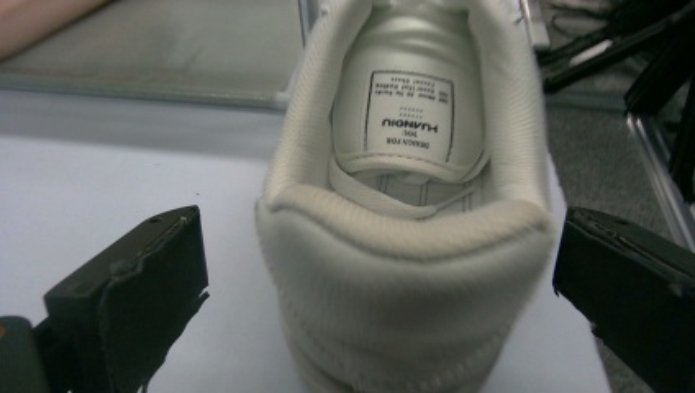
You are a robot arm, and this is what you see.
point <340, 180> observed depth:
144 mm
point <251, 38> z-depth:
282 mm
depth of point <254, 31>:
288 mm
